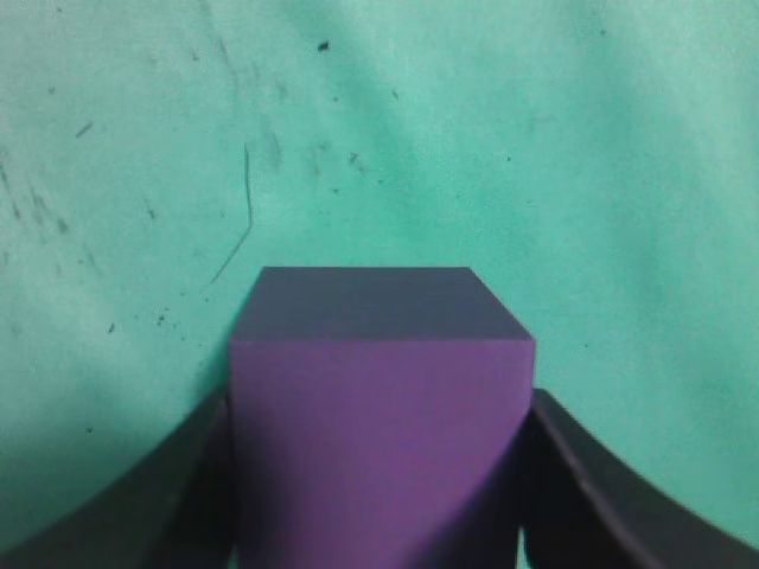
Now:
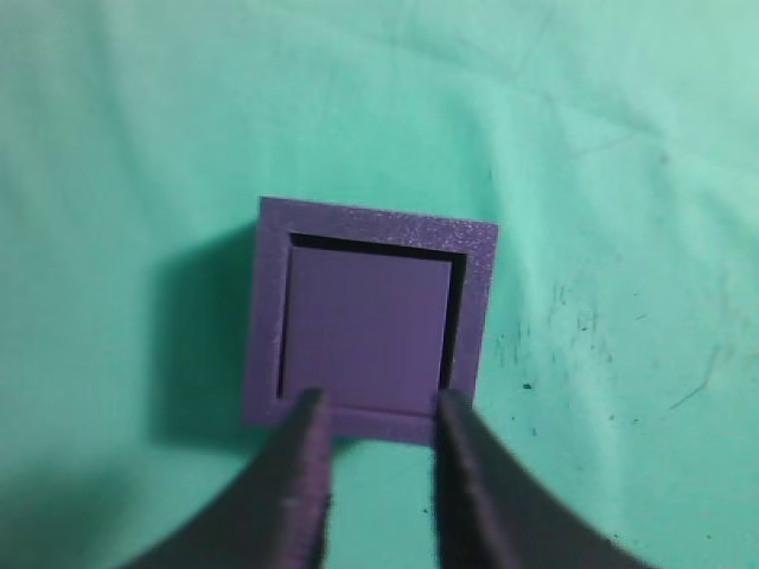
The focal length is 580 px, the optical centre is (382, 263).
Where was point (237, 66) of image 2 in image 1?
out of view
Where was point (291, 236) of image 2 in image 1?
out of view
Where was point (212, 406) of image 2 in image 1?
out of view
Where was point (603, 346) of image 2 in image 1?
[40, 205]
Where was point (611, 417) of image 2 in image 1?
[112, 327]
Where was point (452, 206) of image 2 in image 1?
out of view
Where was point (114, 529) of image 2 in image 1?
out of view
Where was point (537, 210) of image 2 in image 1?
out of view
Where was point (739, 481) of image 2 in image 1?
hidden
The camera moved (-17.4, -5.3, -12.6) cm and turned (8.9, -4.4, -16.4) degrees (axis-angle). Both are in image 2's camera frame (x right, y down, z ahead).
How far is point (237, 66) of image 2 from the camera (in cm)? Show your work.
In image 1: out of view, so can't triangulate
Depth ≈ 26.7 cm
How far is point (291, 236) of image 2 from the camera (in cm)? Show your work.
In image 1: out of view, so can't triangulate
Depth ≈ 19.8 cm
